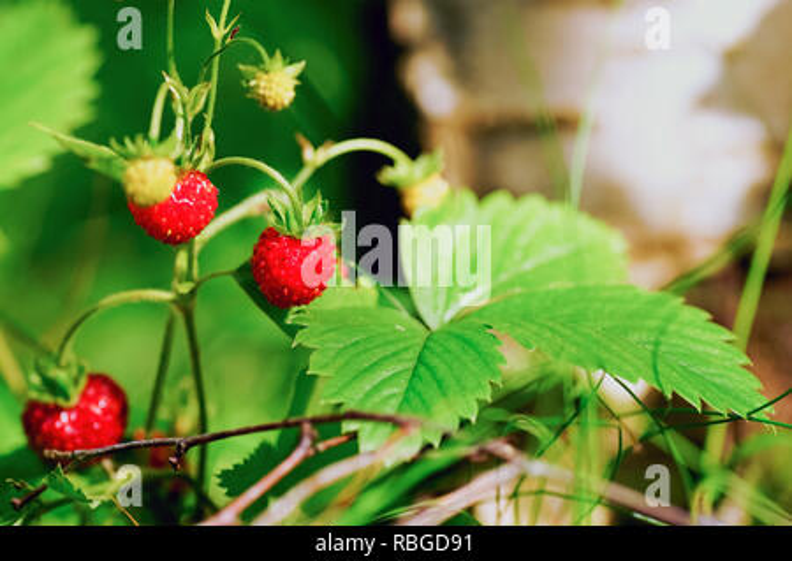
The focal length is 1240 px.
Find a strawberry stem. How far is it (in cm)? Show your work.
Pixel: (161, 371)
Endpoints: (148, 433), (173, 313)
Apparent size = sqrt((173 - 148)^2 + (433 - 313)^2) = 123 px
Real size: about 1.7 cm
Distance from the camera = focal length * real size / apparent size = 1240 * 1.7 / 123 = 17.1 cm
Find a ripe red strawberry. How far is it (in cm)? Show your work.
Pixel: (80, 419)
Endpoints: (27, 433), (125, 403)
Apparent size = sqrt((125 - 27)^2 + (433 - 403)^2) = 102 px
Real size: about 1.4 cm
Distance from the camera = focal length * real size / apparent size = 1240 * 1.4 / 102 = 17.0 cm
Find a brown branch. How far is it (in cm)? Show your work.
Pixel: (217, 437)
Endpoints: (48, 458), (414, 419)
Apparent size = sqrt((414 - 48)^2 + (458 - 419)^2) = 368 px
Real size: about 4.3 cm
Distance from the camera = focal length * real size / apparent size = 1240 * 4.3 / 368 = 14.5 cm
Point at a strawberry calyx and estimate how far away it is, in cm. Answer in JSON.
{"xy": [300, 217], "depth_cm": 15.6}
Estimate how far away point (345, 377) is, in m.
0.156
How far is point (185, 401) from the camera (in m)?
0.189
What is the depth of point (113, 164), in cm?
15.0
